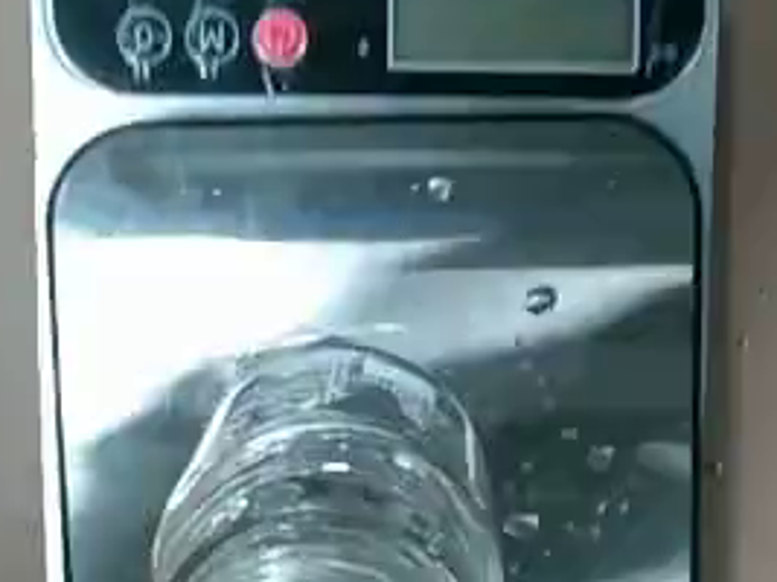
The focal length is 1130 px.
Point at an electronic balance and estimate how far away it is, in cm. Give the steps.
Location: (371, 100)
Opposite edges: (40, 281), (712, 295)
Span in the image = sqrt((712 - 40)^2 + (295 - 281)^2) = 672 px
Real span: about 14.6 cm
Depth = focal length * real span / span in the image = 1130 * 14.6 / 672 = 24.6 cm
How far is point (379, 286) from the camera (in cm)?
24.2
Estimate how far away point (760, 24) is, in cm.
26.2
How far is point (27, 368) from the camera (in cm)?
26.7
